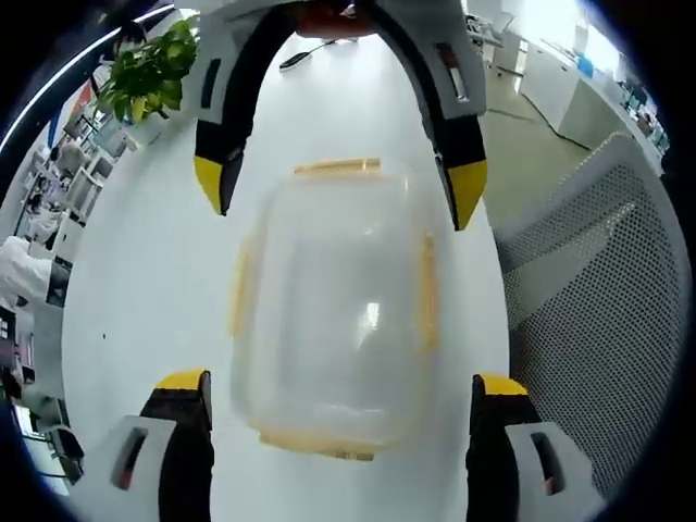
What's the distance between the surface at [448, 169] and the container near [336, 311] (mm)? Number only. 140
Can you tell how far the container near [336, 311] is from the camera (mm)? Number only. 190
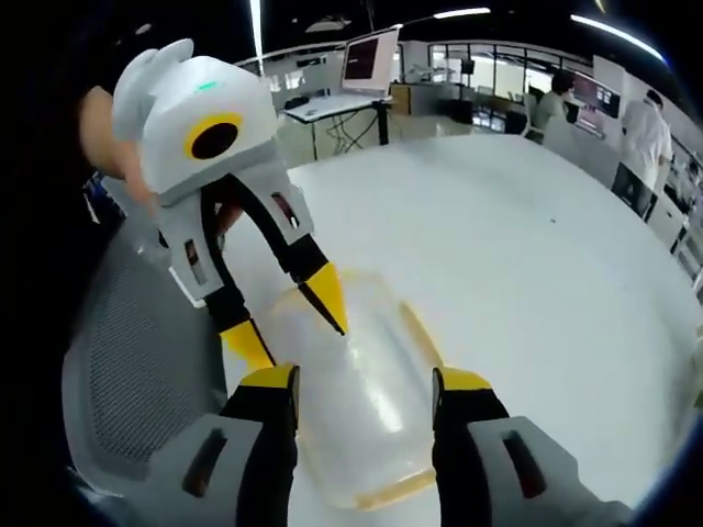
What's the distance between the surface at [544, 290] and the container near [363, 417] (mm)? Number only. 281
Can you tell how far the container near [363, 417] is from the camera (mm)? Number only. 184
